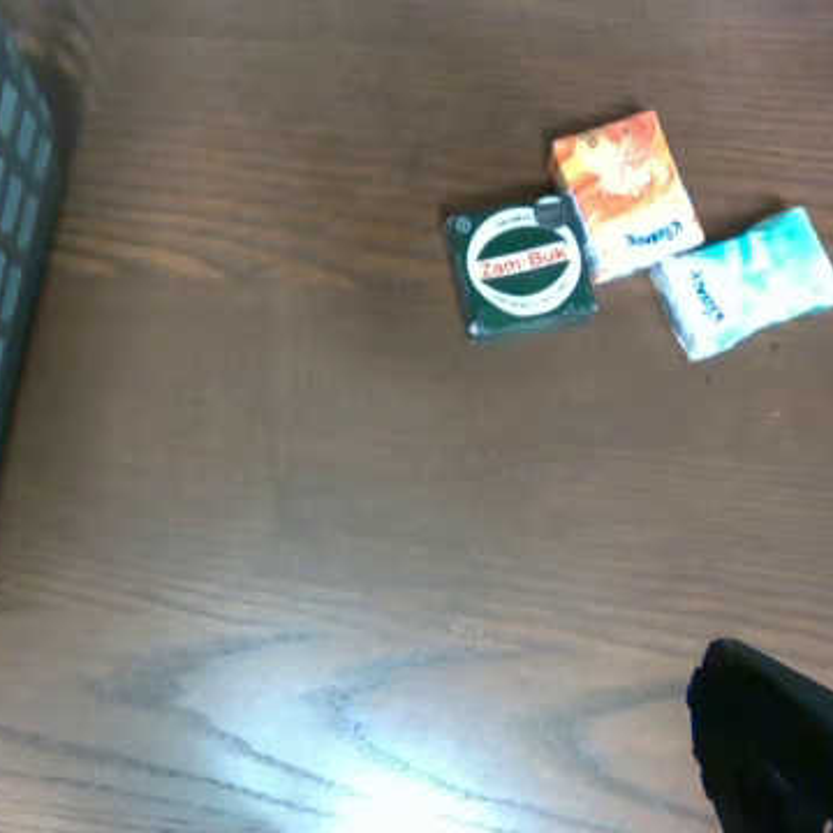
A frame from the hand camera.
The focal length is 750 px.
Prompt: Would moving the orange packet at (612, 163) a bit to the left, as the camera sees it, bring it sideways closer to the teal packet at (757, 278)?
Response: No

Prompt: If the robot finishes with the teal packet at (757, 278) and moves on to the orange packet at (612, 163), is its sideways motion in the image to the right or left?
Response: Left

